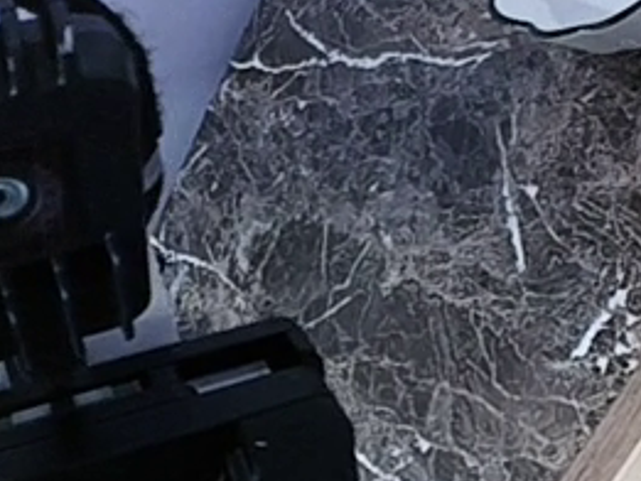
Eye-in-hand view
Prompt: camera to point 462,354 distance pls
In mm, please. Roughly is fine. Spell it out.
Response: four hundred fourteen millimetres

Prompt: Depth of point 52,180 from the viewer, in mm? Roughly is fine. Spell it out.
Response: ninety-four millimetres

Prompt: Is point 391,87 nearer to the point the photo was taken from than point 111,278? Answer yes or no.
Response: no

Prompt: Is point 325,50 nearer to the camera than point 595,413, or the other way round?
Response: point 595,413

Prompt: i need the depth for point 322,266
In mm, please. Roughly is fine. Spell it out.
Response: five hundred eighteen millimetres

